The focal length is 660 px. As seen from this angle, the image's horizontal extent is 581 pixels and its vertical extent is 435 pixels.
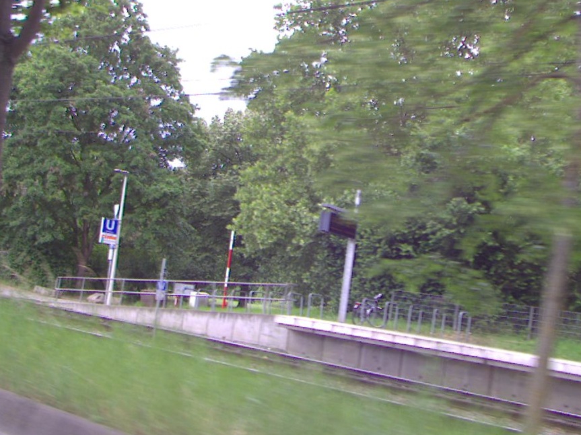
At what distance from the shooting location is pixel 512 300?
70.9ft

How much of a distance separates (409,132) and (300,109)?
0.97 meters

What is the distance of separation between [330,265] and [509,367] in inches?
492

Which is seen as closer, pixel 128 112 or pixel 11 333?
pixel 11 333

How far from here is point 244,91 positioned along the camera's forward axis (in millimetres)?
4864

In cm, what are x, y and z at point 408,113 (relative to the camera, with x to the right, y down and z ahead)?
(82, -68, 458)

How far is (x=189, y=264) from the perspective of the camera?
142 feet

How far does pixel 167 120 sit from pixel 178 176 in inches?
139

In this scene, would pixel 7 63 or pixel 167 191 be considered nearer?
pixel 7 63

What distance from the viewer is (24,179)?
1328 inches

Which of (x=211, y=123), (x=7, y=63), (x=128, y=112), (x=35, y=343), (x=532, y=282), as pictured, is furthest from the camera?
(x=211, y=123)

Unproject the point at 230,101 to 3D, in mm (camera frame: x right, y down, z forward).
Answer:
(-417, -783, 4845)

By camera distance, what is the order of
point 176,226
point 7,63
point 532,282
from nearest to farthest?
point 7,63
point 532,282
point 176,226

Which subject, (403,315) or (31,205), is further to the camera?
(31,205)

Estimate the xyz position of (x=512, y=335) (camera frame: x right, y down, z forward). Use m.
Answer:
(7.23, 3.67, 20.95)

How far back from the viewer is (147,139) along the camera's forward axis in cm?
3473

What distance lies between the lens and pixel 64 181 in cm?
3305

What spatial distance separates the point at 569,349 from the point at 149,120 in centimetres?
2485

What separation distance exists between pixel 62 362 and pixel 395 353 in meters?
13.0

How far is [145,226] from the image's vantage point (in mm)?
39138

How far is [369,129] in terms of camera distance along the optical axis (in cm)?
568

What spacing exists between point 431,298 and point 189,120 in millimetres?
19720

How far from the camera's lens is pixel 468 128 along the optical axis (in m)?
5.74
